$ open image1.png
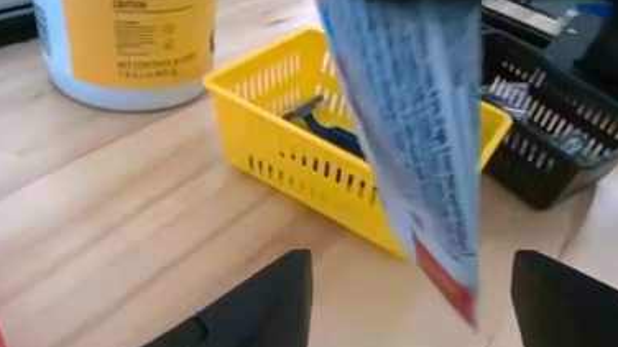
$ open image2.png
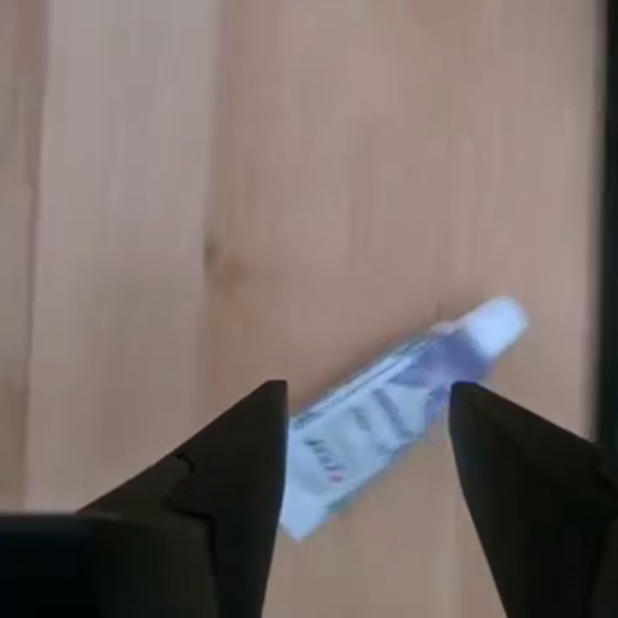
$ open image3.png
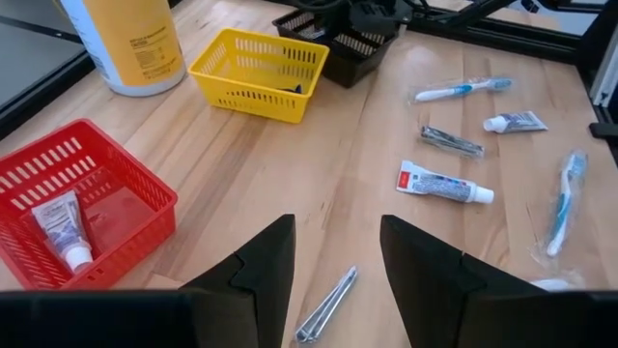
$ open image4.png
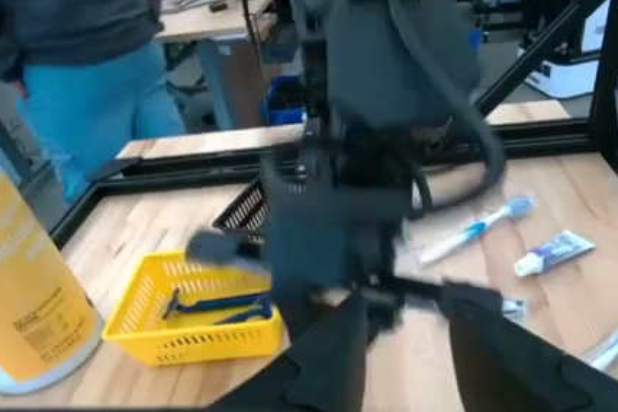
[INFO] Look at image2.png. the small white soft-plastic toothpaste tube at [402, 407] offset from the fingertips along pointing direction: 5.7 cm
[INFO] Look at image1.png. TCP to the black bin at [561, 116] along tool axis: 31.8 cm
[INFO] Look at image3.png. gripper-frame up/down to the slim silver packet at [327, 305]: 13.4 cm down
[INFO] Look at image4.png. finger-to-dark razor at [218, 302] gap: 40.3 cm
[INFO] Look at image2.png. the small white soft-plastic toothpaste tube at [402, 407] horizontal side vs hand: right
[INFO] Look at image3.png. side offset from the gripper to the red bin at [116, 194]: 21.0 cm to the left
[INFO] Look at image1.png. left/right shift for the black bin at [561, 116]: 14.2 cm to the right
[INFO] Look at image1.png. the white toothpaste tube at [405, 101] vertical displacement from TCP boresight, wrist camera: 4.0 cm up
